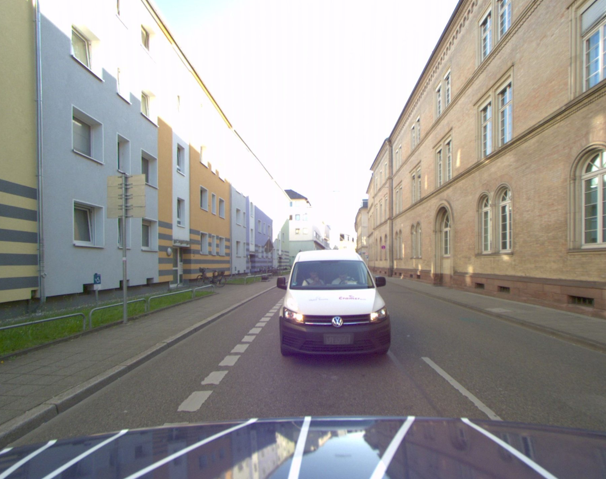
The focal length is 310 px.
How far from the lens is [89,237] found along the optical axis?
10.2 metres

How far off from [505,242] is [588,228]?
4.04 meters

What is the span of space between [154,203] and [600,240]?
15390mm

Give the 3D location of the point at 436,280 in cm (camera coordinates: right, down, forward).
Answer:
(845, 265, 1902)

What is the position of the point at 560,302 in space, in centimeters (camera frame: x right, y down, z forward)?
(762, 188, 877)

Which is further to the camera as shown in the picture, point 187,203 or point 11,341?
point 187,203

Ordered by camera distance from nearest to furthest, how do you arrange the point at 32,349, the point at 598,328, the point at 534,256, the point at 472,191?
the point at 32,349 → the point at 598,328 → the point at 534,256 → the point at 472,191

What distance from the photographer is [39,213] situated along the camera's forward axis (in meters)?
8.00

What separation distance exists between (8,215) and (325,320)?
791cm

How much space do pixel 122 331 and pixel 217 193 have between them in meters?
15.7

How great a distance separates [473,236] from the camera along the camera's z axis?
14.3 m

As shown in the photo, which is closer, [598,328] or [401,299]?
[598,328]

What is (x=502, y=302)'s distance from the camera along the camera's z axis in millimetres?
11389

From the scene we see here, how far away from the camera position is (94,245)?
10.2 meters

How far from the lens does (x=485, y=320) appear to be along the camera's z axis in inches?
348

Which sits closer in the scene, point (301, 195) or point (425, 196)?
point (425, 196)

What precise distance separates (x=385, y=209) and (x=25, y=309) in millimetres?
31136

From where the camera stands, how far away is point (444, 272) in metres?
18.8

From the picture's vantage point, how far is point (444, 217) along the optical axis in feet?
61.9

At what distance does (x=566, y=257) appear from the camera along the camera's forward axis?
8.74 m

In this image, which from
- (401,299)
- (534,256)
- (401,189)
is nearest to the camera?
(534,256)

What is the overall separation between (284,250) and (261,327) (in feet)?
132

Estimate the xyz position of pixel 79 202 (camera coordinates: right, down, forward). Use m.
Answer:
(-6.72, -1.09, 9.44)
